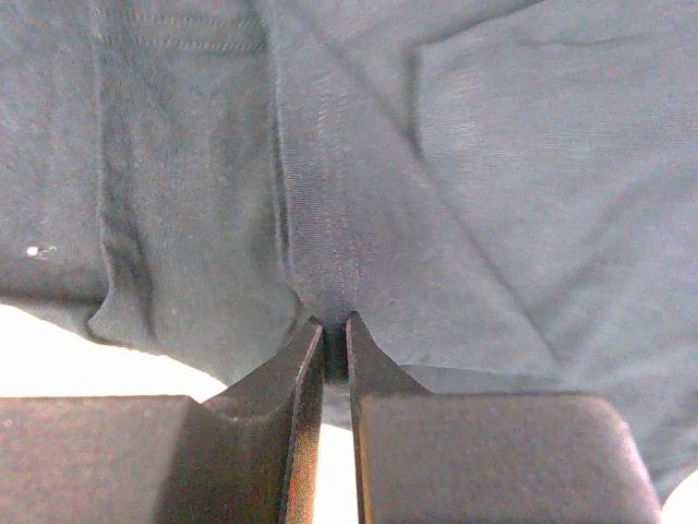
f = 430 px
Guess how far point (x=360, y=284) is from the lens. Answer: Roughly 6.6 in.
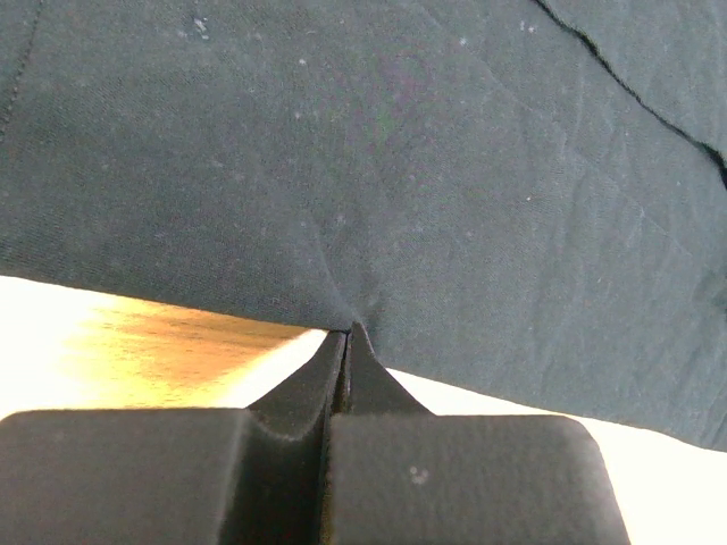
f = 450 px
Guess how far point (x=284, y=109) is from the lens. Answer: Roughly 4.9 in.
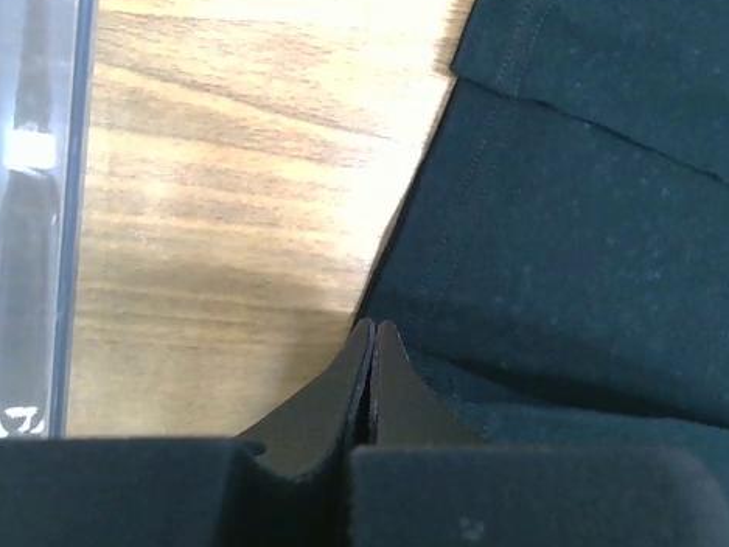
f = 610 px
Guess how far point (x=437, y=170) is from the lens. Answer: Roughly 7.1 in.
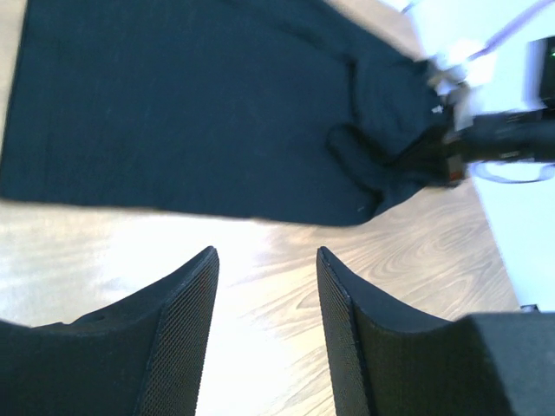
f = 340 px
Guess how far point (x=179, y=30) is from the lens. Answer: Roughly 13.3 in.
